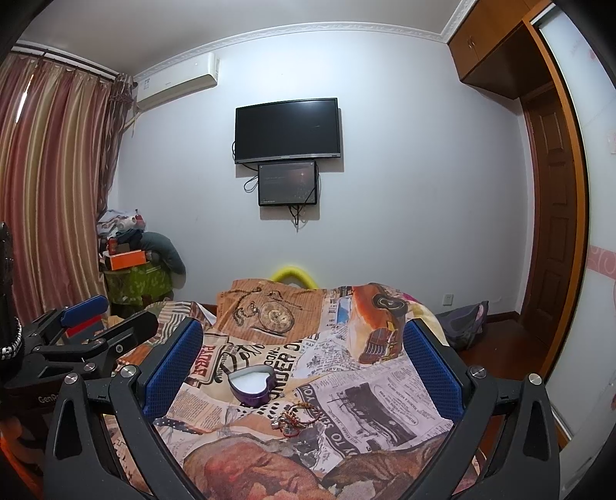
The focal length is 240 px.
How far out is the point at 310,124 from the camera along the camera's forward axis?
1.429m

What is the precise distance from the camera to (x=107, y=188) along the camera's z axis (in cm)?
165.1

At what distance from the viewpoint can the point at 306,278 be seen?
167.1 centimetres

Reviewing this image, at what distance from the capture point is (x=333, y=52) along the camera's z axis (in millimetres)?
1341

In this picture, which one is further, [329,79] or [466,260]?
[466,260]

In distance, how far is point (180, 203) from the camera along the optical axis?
1729 millimetres

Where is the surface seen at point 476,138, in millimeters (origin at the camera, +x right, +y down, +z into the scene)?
(1383, -912, 1314)

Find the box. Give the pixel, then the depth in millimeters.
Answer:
(252, 387), 416 millimeters

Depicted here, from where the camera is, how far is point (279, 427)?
299 mm

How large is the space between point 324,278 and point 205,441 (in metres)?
1.470

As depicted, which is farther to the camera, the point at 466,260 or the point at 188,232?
the point at 188,232

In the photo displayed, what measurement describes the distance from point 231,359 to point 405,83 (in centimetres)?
199.1

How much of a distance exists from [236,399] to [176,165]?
186.2 centimetres

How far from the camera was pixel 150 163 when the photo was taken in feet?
5.593

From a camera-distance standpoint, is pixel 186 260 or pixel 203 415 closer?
pixel 203 415

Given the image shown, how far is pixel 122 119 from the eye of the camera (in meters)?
1.554

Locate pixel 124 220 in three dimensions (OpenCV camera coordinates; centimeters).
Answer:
(-140.4, -26.8, 151.3)

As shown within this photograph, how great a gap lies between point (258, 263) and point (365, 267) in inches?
30.53
